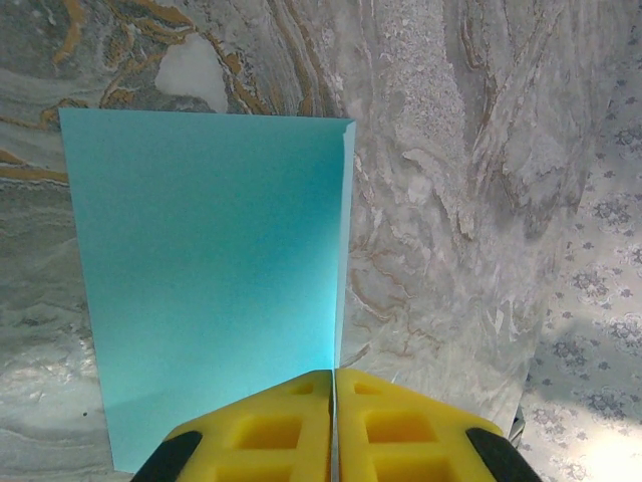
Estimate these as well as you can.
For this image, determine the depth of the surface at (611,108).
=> Its depth is about 60.5 centimeters.
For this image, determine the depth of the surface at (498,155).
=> Its depth is about 27.8 centimeters.
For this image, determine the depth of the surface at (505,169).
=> Its depth is about 29.5 centimeters.
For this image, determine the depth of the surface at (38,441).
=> Its depth is about 9.7 centimeters.
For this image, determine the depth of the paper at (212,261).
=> Its depth is about 11.7 centimeters.
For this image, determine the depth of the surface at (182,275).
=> Its depth is about 11.4 centimeters.
